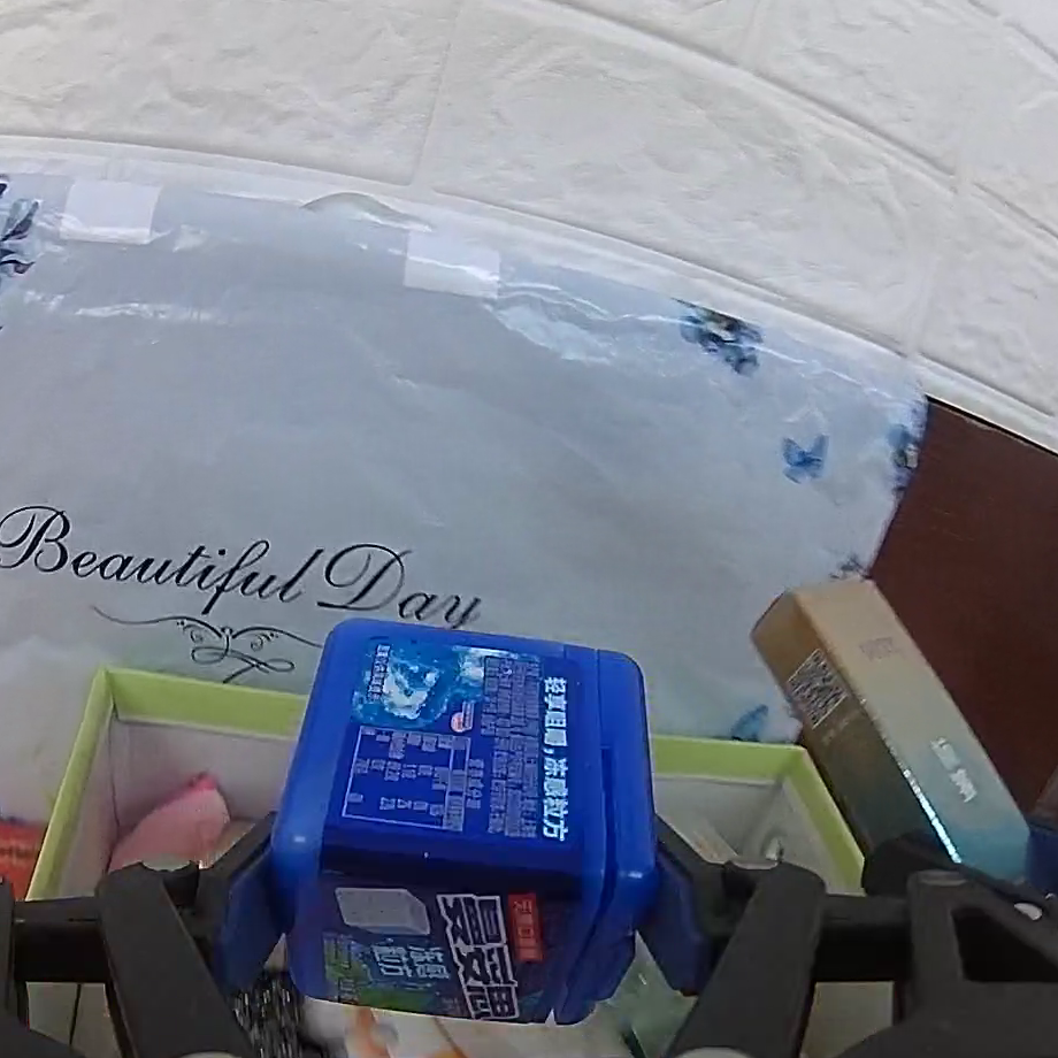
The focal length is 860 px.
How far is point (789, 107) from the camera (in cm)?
24.7
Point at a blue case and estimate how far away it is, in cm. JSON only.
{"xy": [461, 858], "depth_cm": 11.3}
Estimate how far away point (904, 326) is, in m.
0.293
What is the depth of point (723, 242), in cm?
27.2
